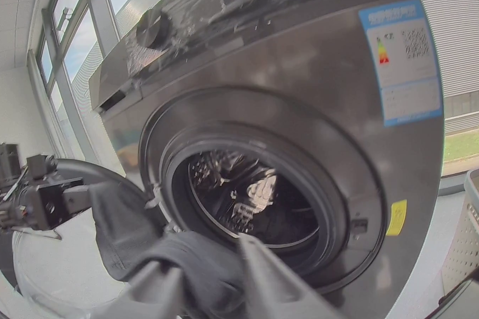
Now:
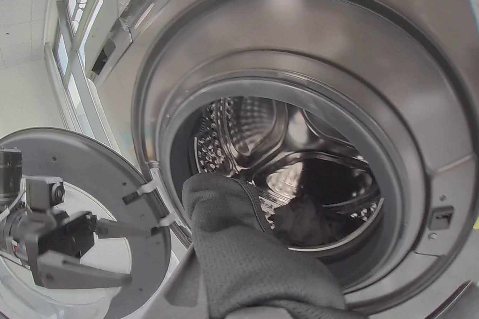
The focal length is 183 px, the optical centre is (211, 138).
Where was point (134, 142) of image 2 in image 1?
[140, 168]
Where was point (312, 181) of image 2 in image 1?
[284, 191]
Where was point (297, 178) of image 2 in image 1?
[273, 187]
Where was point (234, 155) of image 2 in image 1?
[218, 170]
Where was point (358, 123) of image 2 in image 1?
[293, 172]
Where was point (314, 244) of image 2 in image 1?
[284, 241]
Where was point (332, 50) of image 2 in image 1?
[279, 131]
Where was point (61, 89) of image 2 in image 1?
[44, 97]
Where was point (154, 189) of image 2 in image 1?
[157, 205]
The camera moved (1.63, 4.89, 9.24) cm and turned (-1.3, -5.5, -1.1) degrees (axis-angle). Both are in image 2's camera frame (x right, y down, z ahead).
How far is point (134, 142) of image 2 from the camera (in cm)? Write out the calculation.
In image 1: (140, 168)
Lens distortion: small
Without the rotation = (140, 168) rotated by (1.3, 5.5, 1.1) degrees = (159, 162)
Parallax in x = 159 − 134 = 25 px
Pixels from centre = 159 − 211 = -52 px
Depth = (focal length × move right − pixels from centre × move ahead) ÷ parallax = (183 × 1.63 − (-52) × 9.24) ÷ 25 = (298.29 − (-480.48)) ÷ 25 = 778.77 ÷ 25 = 31.2 cm
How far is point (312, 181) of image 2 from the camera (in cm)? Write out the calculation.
In image 1: (284, 191)
Lens distortion: too large to triangulate
Depth by eye ≈ 44.7 cm
